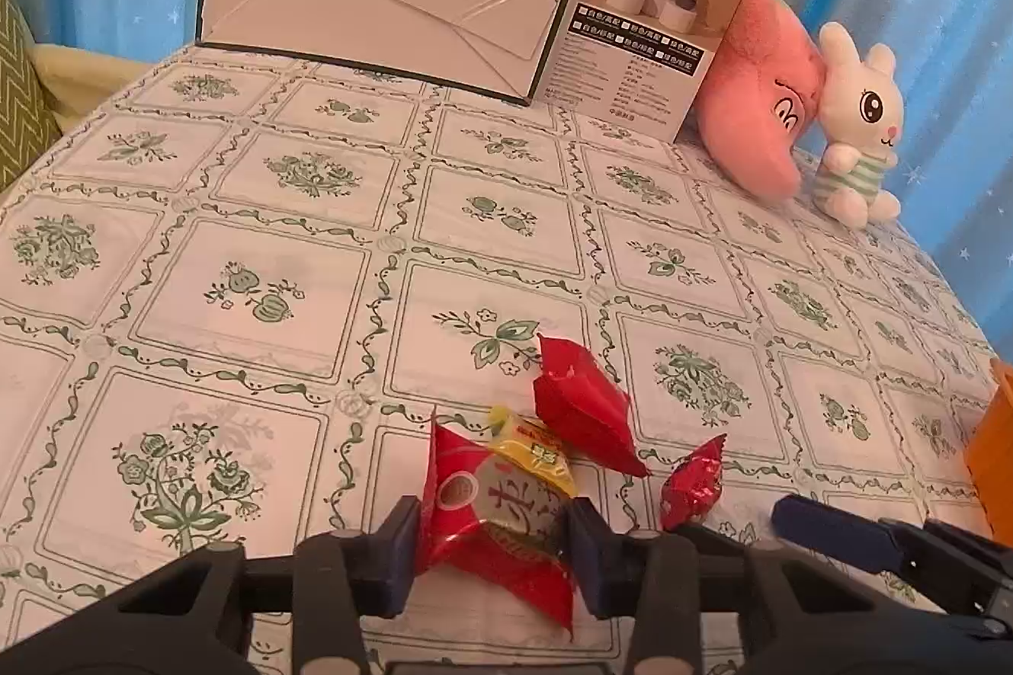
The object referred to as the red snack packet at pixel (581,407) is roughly 55 millimeters long.
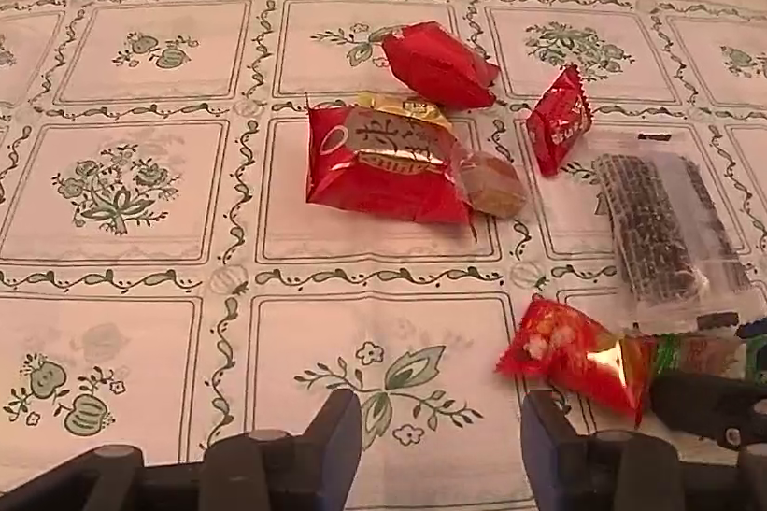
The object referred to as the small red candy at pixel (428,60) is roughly 48 millimeters long.
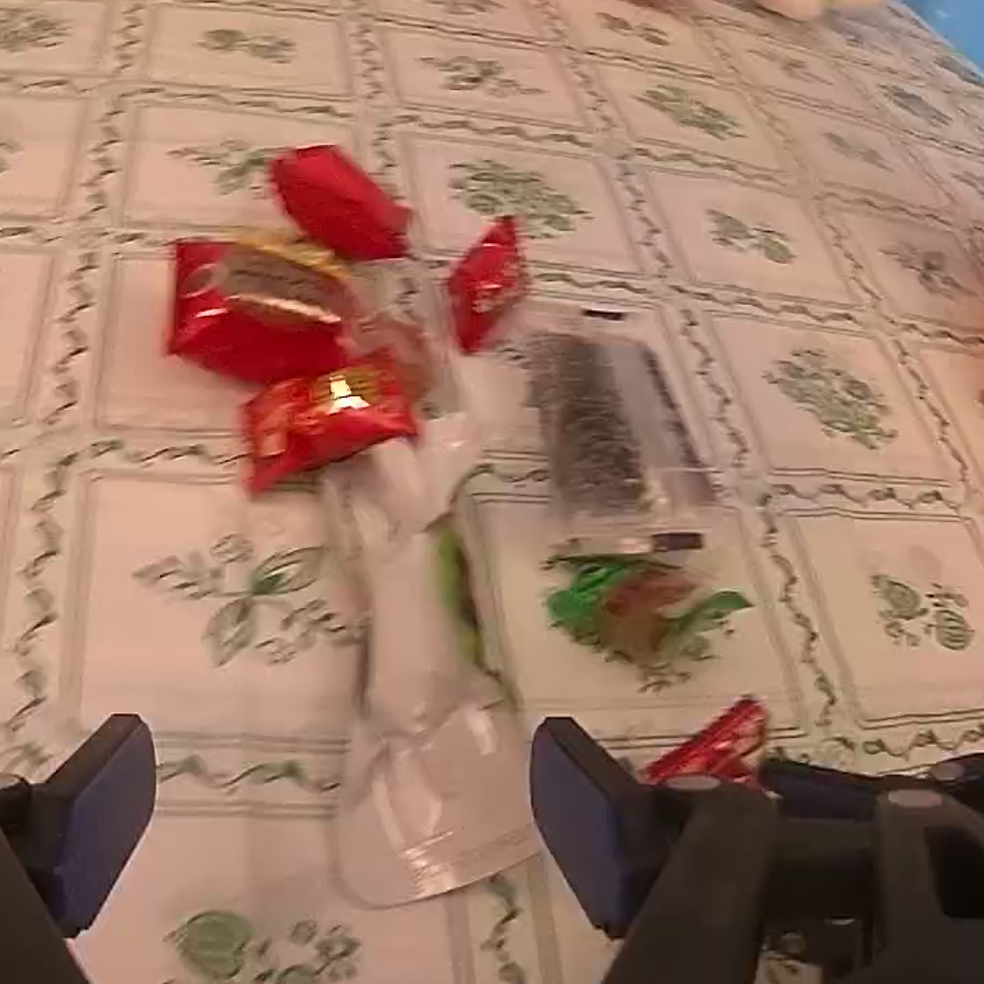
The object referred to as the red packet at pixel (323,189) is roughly 47 millimeters long.
